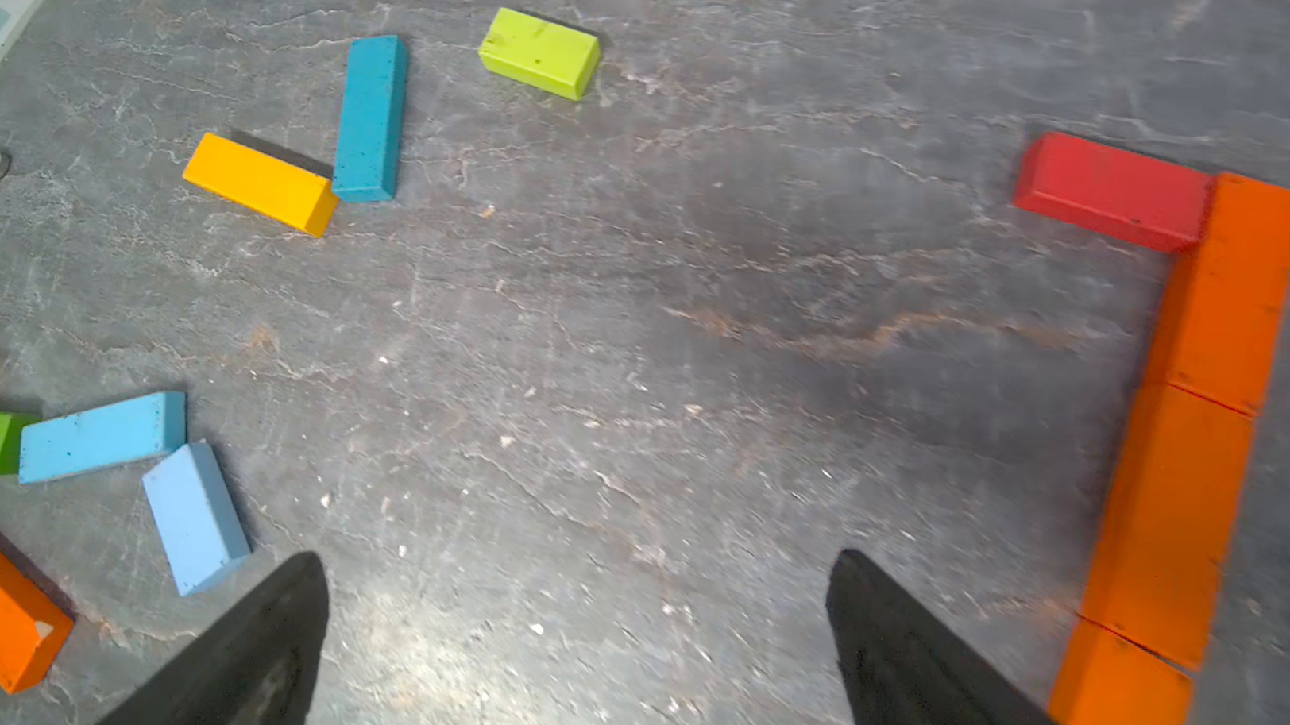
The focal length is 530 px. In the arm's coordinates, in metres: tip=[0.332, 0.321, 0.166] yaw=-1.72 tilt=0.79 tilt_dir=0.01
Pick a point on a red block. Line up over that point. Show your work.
Red block: at (1111, 192)
Spot straight below the gripper: (636, 525)
Offset right in the image: about 0.204 m
Offset up in the image: about 0.126 m
Image right, in the arm's axes = (cos(yaw), sin(yaw)) = (cos(-1.72), sin(-1.72)) = (-0.149, -0.989)
Image up, in the arm's axes = (-sin(yaw), cos(yaw)) = (0.989, -0.149)
Move = offset right * image right + offset up * image up = 0.204 * (-0.149, -0.989) + 0.126 * (0.989, -0.149) = (0.094, -0.221) m
New position = tip + move = (0.332, 0.321) + (0.094, -0.221) = (0.426, 0.100) m
Distance to move = sqrt(0.094^2 + (-0.221)^2) = 0.240 m
Already lined up (within 0.02 m)? 0.240 >= 0.02, so no
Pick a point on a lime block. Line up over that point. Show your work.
Lime block: at (540, 53)
Spot straight below the gripper: (636, 525)
Offset right in the image: about -0.044 m
Offset up in the image: about 0.220 m
Image right, in the arm's axes = (cos(yaw), sin(yaw)) = (cos(-1.72), sin(-1.72)) = (-0.149, -0.989)
Image up, in the arm's axes = (-sin(yaw), cos(yaw)) = (0.989, -0.149)
Move = offset right * image right + offset up * image up = -0.044 * (-0.149, -0.989) + 0.220 * (0.989, -0.149) = (0.224, 0.011) m
New position = tip + move = (0.332, 0.321) + (0.224, 0.011) = (0.556, 0.332) m
Distance to move = sqrt(0.224^2 + 0.011^2) = 0.224 m
Already lined up (within 0.02 m)? 0.224 >= 0.02, so no
